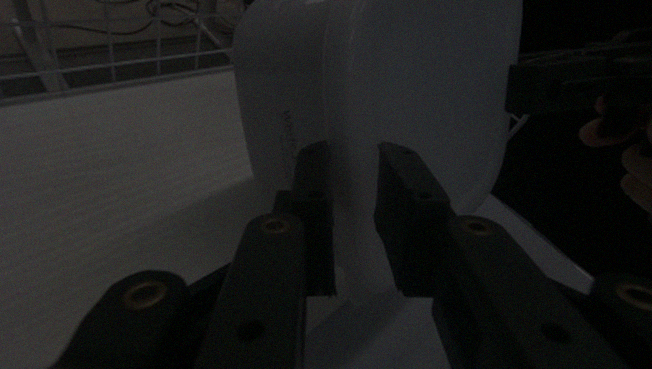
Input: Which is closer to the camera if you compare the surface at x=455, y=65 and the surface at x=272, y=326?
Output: The surface at x=272, y=326
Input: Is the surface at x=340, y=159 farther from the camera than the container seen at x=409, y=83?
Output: No
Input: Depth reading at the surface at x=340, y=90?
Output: 11.2 cm
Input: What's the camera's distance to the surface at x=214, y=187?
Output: 42.7 cm
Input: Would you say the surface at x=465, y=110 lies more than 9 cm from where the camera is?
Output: Yes
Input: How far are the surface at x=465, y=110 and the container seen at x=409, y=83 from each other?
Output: 4.8 cm
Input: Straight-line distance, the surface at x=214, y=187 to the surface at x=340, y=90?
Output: 34.5 cm
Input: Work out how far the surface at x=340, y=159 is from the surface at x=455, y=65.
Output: 8.3 cm
